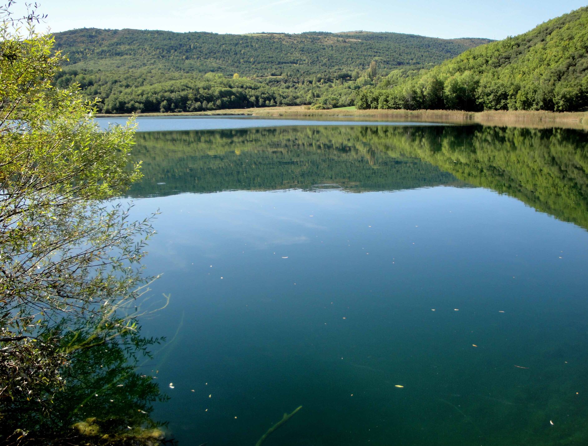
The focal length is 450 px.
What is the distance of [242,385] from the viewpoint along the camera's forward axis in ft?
15.4

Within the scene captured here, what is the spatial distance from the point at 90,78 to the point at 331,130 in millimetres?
54529

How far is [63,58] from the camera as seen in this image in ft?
18.0

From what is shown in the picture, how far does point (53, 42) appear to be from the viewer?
520cm

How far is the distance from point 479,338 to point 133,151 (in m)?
23.7

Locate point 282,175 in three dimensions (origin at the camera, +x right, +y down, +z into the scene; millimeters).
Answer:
(-442, -1824, 17547)

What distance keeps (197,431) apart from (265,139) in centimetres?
2917

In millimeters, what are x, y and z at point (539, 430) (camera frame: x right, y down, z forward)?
(2165, 1832, 3992)

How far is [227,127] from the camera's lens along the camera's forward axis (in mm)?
45906

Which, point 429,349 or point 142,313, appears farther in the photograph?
point 142,313

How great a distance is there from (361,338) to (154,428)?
2587 mm

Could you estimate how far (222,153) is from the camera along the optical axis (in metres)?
24.2

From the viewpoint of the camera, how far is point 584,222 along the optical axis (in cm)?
1029

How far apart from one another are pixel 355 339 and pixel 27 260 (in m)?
4.07

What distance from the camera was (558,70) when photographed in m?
47.2

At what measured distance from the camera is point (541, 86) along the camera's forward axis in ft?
147

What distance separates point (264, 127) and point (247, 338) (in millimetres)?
41447

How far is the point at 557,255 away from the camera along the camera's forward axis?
8180mm

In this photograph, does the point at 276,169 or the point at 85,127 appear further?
the point at 276,169

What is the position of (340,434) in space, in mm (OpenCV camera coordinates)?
(412, 1868, 3992)

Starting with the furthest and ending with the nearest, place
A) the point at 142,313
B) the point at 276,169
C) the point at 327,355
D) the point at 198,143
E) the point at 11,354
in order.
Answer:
the point at 198,143 > the point at 276,169 > the point at 142,313 > the point at 327,355 > the point at 11,354

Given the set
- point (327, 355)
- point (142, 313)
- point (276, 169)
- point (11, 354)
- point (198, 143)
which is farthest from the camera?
point (198, 143)

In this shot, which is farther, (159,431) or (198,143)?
(198,143)
